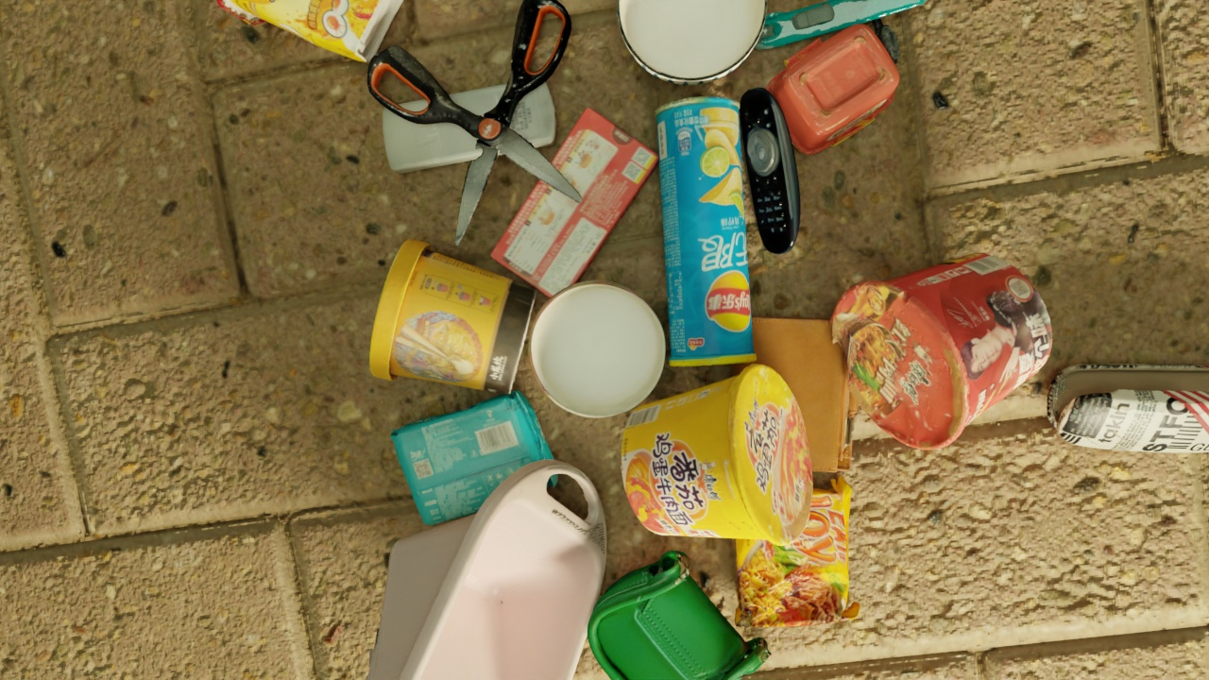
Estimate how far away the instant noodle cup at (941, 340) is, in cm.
66.7
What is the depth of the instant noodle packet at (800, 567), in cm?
74.7
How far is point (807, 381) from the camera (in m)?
0.724
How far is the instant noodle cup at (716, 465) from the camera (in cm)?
68.4
